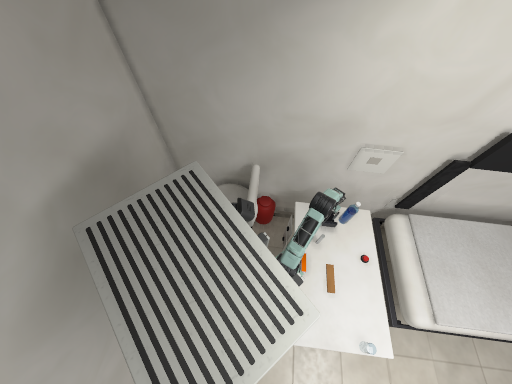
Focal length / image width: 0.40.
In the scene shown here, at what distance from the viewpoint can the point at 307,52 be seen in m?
1.00

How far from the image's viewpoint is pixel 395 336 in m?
1.94

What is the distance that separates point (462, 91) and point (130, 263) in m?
1.57

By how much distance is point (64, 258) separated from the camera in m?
0.90

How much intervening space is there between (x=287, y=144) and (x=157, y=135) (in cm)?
91.6

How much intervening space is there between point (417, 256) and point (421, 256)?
0.102ft

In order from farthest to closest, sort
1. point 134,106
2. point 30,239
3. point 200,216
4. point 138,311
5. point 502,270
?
point 502,270, point 134,106, point 30,239, point 200,216, point 138,311

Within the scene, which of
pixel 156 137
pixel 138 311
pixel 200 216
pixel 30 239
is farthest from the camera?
pixel 156 137

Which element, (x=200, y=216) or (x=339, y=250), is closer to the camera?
(x=200, y=216)

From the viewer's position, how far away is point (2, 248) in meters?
0.68

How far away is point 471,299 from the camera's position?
5.090ft

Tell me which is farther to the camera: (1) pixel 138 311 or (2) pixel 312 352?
(2) pixel 312 352

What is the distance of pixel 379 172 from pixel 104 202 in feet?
5.88

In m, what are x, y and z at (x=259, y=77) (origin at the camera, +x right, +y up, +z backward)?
(0.018, 0.591, -1.126)

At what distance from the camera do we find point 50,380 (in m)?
0.90

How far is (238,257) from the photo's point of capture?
1.820 feet

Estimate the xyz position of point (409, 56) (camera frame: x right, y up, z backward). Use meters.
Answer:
(0.677, 0.598, -0.963)

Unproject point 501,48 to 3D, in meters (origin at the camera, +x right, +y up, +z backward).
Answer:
(1.011, 0.591, -0.898)

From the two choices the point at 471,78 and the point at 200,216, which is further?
the point at 471,78

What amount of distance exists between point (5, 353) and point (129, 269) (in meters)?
0.65

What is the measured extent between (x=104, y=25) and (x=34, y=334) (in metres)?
1.29

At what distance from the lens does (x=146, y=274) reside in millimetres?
527

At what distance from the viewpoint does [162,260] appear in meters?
0.54
